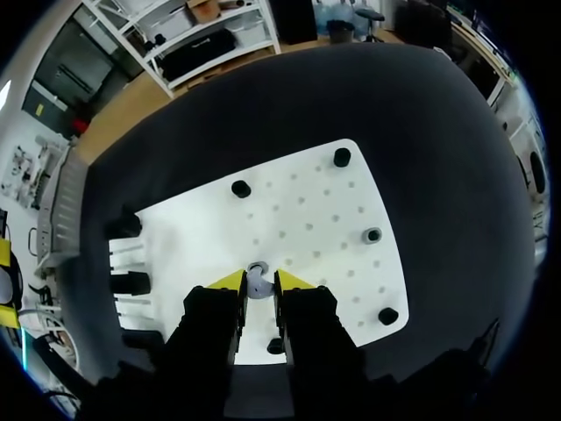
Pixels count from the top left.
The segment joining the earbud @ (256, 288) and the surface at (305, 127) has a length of 14 cm.
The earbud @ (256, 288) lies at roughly 10 cm from the camera.
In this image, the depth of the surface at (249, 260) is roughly 13 cm.
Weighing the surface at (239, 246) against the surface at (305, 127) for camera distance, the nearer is the surface at (239, 246).
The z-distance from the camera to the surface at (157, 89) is 167 cm.
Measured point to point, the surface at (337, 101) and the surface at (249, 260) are 17 cm apart.
